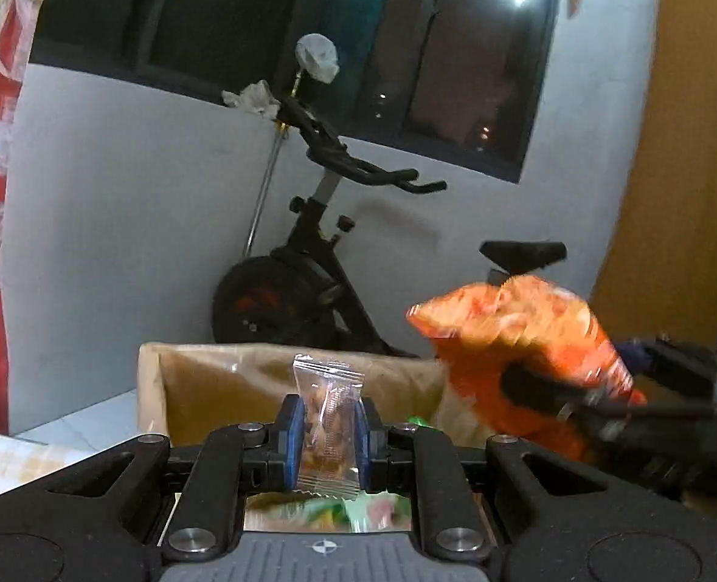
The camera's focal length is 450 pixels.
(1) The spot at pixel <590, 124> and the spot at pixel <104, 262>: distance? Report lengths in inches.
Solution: 59.8 in
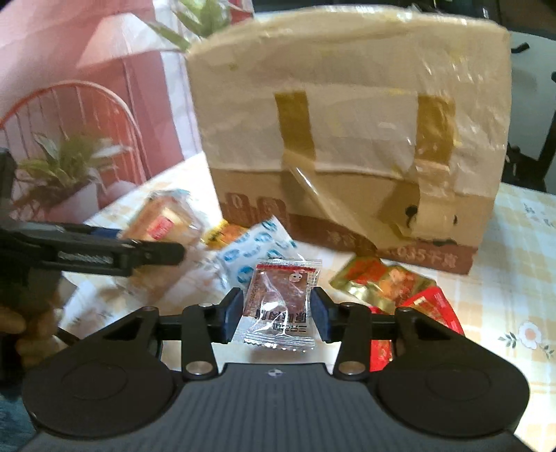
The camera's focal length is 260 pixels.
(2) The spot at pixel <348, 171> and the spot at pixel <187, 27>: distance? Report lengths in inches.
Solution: 26.0 in
